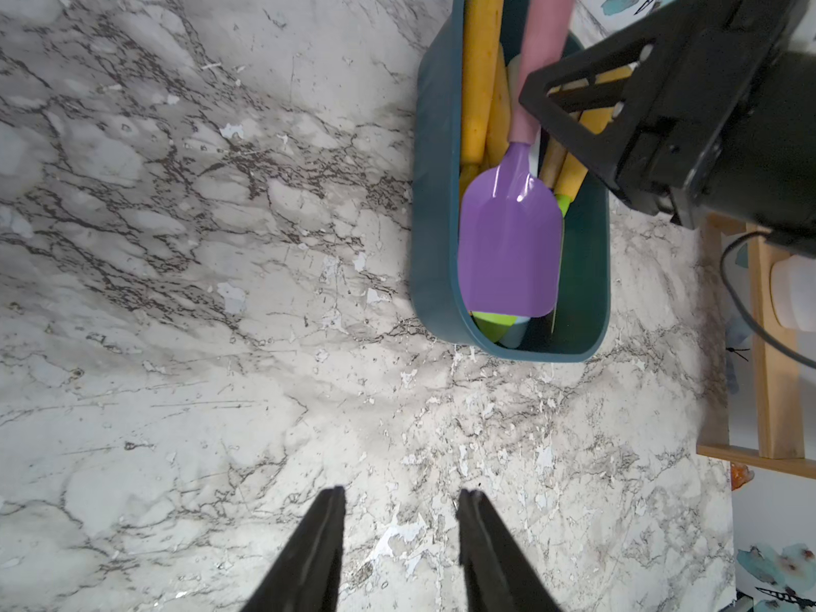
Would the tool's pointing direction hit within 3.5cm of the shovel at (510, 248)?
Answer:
No
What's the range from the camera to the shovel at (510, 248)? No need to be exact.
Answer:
~21cm
